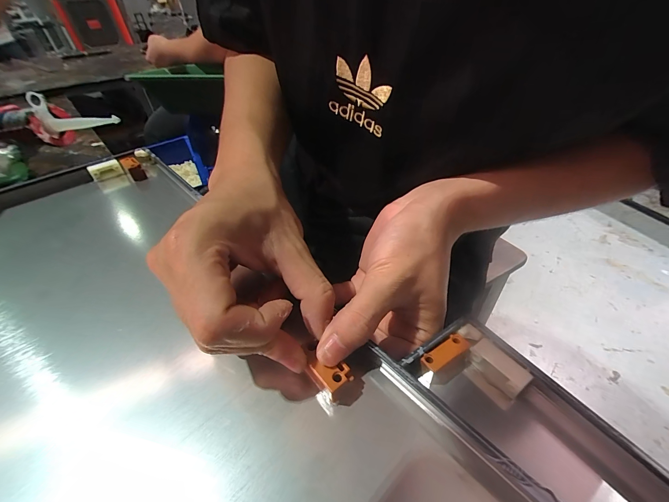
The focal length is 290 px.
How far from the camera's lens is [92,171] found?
0.339 meters

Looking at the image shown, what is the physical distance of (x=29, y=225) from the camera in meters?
0.348

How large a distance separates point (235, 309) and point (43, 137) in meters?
0.488

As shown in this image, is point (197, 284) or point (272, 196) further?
point (272, 196)

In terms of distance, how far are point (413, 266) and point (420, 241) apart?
1.7 centimetres

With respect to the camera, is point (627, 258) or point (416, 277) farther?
point (627, 258)

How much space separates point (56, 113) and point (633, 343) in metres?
1.569

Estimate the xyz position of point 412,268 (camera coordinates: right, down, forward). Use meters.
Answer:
(0.046, 0.010, 0.175)

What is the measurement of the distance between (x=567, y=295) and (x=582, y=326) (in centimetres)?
13.0

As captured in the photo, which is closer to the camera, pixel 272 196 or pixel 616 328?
pixel 272 196

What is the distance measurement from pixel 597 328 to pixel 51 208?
144.0 centimetres

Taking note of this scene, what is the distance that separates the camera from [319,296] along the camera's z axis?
6.45 inches

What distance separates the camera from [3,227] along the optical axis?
0.311 m

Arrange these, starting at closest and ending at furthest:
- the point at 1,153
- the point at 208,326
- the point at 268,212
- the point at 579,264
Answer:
the point at 208,326
the point at 268,212
the point at 1,153
the point at 579,264

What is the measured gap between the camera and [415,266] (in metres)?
0.175

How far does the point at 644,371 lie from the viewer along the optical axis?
90.4cm

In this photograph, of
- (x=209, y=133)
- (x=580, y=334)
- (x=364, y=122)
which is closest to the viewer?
(x=364, y=122)

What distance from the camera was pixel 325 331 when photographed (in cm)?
16.0

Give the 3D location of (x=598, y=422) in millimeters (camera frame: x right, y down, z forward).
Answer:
(129, 84, 143)

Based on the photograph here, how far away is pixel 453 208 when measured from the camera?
0.648 feet

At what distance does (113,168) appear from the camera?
0.354 meters

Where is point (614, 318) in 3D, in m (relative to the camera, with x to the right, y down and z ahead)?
(0.985, 0.236, 1.034)

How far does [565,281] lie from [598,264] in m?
0.221
